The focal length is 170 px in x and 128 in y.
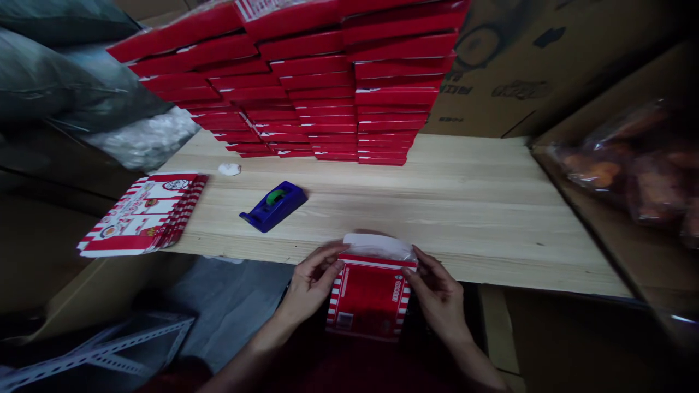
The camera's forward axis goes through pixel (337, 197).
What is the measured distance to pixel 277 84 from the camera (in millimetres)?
308

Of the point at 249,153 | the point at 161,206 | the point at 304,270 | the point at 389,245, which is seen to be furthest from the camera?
the point at 249,153

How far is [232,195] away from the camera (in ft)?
1.593

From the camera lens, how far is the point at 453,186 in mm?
460

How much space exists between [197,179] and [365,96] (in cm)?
50.1

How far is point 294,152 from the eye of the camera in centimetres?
54.1

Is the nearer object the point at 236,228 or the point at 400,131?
the point at 400,131

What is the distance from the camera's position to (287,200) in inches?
15.43

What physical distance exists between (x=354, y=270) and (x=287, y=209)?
226 mm

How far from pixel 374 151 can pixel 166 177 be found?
1.853 feet

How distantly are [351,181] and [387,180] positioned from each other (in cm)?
9.8

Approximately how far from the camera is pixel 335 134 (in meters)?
0.423

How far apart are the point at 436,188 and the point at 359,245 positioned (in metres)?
0.310

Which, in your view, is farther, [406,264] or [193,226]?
[193,226]

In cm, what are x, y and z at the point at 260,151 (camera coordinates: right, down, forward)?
(-24.2, -19.4, 54.3)

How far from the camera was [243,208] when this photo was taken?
46.0cm

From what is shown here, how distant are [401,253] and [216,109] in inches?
22.00

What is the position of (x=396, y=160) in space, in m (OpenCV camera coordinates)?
(0.161, -0.136, 0.470)

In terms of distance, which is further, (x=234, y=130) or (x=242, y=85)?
(x=234, y=130)

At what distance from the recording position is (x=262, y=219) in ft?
1.234

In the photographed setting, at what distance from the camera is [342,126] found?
0.392m

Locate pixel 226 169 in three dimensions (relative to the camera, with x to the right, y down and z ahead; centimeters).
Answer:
(-33.4, -11.2, 51.7)

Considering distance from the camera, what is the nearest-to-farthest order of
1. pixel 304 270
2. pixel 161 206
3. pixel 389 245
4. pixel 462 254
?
1. pixel 304 270
2. pixel 389 245
3. pixel 462 254
4. pixel 161 206
